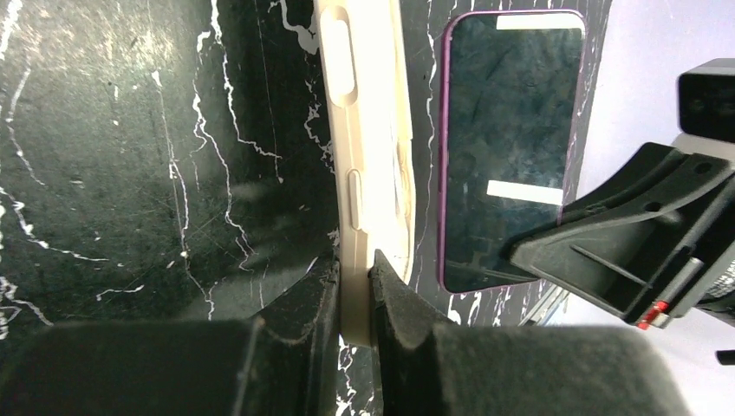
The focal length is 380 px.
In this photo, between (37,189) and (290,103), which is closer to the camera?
(37,189)

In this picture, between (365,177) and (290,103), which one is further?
(290,103)

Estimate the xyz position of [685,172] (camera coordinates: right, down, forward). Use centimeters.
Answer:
(17.9, -2.1, 20.4)

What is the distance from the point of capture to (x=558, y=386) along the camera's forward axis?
0.031 meters

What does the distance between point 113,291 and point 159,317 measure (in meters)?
0.019

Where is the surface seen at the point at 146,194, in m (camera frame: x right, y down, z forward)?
(-0.068, -0.005, 0.119)

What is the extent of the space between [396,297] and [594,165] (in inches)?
23.91

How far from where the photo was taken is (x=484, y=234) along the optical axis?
206mm

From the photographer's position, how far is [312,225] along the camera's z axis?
17.6 centimetres

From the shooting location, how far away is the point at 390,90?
143mm

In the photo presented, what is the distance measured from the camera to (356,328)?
4.70 inches

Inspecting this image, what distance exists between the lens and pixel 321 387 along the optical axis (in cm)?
7.4

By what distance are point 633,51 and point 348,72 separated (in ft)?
1.943

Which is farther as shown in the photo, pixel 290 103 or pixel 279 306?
pixel 290 103

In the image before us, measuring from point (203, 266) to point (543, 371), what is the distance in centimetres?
13.1

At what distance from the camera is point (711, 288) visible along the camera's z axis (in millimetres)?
218

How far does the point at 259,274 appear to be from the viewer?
0.159m
